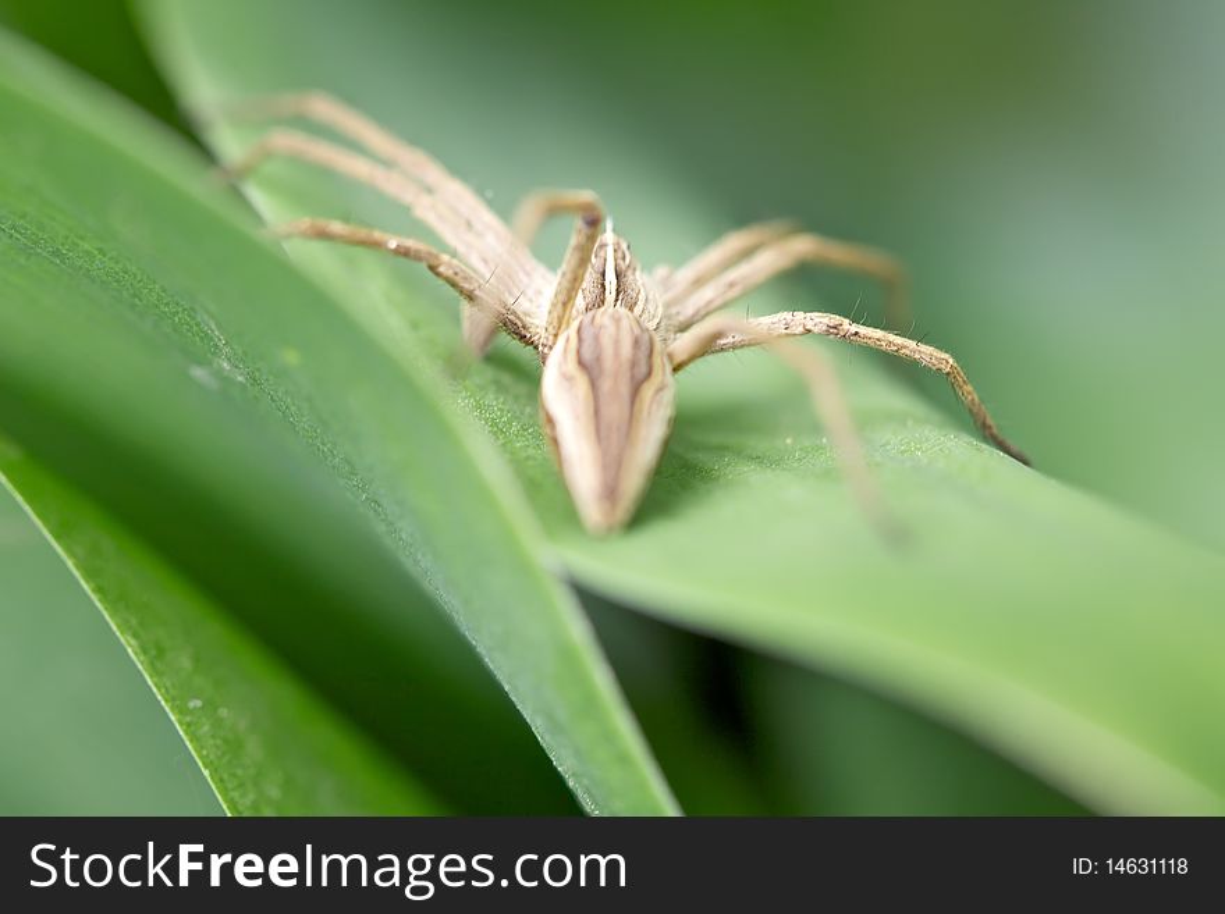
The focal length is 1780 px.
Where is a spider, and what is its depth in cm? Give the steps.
Location: (599, 303)
Edge pixels: (242, 159), (1022, 459)
Size in the image = √((1022 - 242)² + (459 - 159)²) = 836 px
Actual size ≈ 3.9 cm
Depth = focal length · actual size / size in the image = 1780 · 3.9 / 836 = 8.3 cm
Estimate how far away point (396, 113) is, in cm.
10.4
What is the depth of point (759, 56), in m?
0.107
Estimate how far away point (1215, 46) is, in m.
0.102
